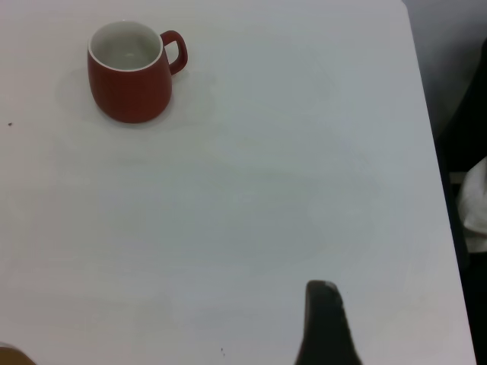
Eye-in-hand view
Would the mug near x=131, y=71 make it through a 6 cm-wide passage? nope
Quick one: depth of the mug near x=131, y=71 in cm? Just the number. 47.9
